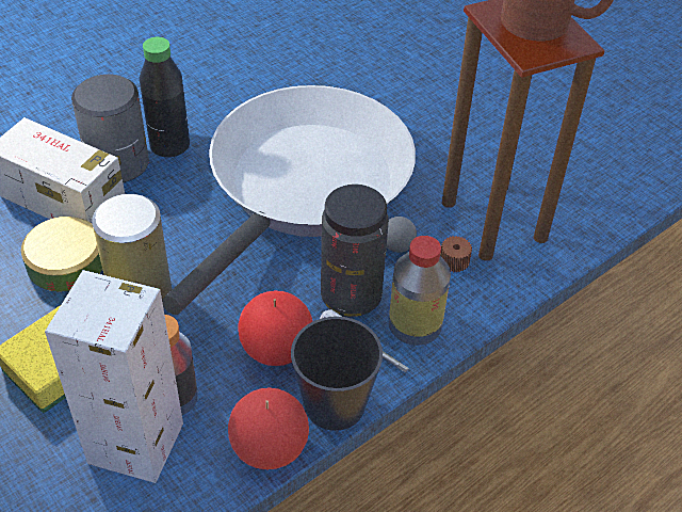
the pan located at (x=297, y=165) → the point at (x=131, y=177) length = 198 mm
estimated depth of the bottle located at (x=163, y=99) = 1132 mm
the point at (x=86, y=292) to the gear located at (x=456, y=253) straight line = 436 mm
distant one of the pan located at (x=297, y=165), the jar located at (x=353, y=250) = The pan
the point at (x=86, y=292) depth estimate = 791 mm
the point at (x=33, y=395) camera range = 935 mm
